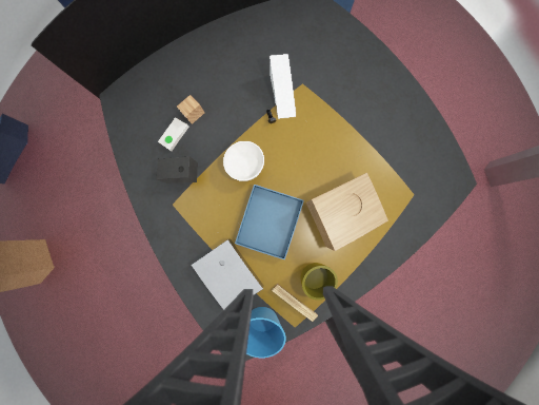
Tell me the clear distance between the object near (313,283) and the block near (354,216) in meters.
0.032
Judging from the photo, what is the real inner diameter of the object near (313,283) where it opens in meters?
0.060
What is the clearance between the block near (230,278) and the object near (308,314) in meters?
0.020
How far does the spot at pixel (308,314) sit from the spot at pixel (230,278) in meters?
0.185
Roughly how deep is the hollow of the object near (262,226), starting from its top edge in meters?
0.019
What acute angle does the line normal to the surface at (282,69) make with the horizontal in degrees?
61
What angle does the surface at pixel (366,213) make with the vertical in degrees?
88
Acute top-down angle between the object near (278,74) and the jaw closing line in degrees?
82
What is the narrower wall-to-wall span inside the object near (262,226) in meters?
0.100
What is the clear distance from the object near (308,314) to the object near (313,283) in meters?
0.029
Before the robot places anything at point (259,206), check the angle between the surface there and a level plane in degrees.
0
